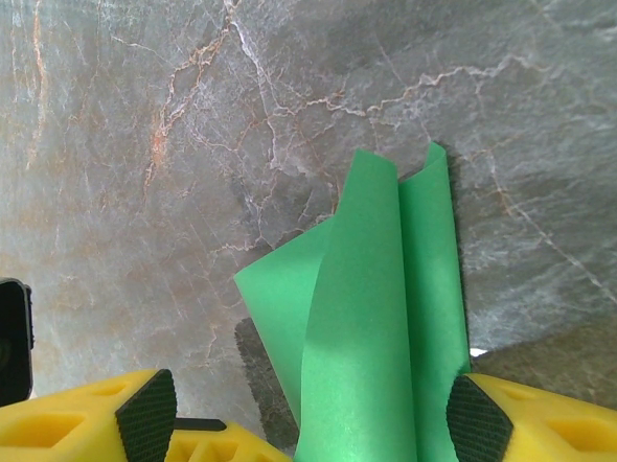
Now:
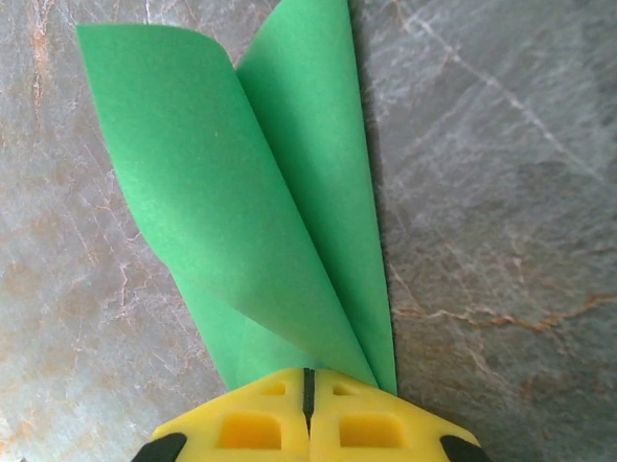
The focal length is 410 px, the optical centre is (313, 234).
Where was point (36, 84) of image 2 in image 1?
[148, 169]
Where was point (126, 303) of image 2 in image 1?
[211, 356]
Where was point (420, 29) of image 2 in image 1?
[520, 216]
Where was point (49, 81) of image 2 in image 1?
[163, 170]
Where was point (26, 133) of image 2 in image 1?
[130, 202]
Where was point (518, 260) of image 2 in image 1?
[592, 390]
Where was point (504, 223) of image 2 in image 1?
[581, 361]
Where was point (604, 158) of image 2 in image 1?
out of view
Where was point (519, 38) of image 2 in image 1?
[600, 240]
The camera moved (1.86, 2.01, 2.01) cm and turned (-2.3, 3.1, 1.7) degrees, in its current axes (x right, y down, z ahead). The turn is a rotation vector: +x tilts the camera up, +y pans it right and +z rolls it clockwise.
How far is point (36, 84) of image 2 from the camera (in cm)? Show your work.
Match in image 1: (148, 169)
Lens distortion: small
Corrected for the turn = (148, 169) rotated by (2.3, -3.1, -1.7) degrees = (118, 156)
Disparity in x = 118 - 36 = 82 px
Pixels from centre = 118 - 313 = -195 px
Depth = (focal length · move right - pixels from centre · move ahead) / disparity = (410 · 1.86 - (-195) · 2.01) / 82 = (762.6 - (-391.95)) / 82 = 1154.55 / 82 = 14.1 cm
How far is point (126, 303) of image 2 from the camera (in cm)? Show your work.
Match in image 1: (211, 356)
Lens distortion: small
Corrected for the turn = (211, 356) rotated by (2.3, -3.1, -1.7) degrees = (192, 343)
Disparity in x = 192 - 126 = 66 px
Pixels from centre = 192 - 313 = -121 px
Depth = (focal length · move right - pixels from centre · move ahead) / disparity = (410 · 1.86 - (-121) · 2.01) / 66 = (762.6 - (-243.21)) / 66 = 1005.81 / 66 = 15.2 cm
